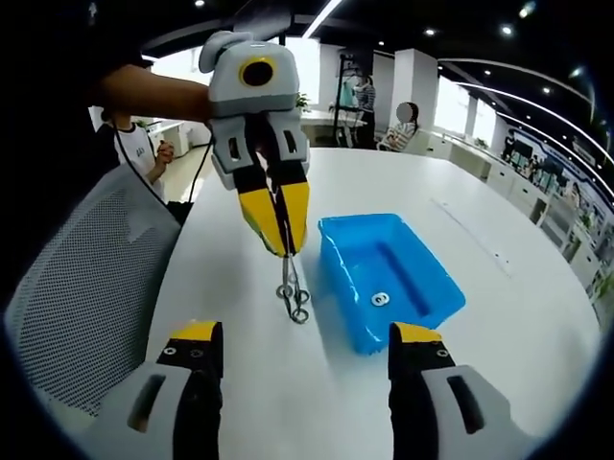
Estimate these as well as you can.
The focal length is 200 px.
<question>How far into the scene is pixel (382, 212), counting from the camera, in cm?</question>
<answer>Approx. 38.6 centimetres.</answer>
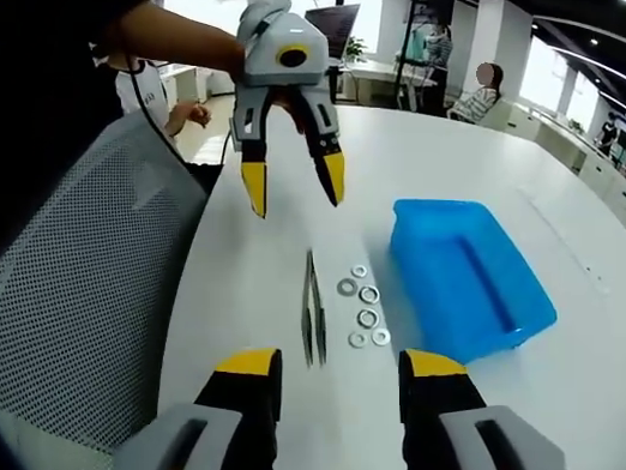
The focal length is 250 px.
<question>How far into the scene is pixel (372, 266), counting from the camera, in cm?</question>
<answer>Approx. 25.0 centimetres.</answer>
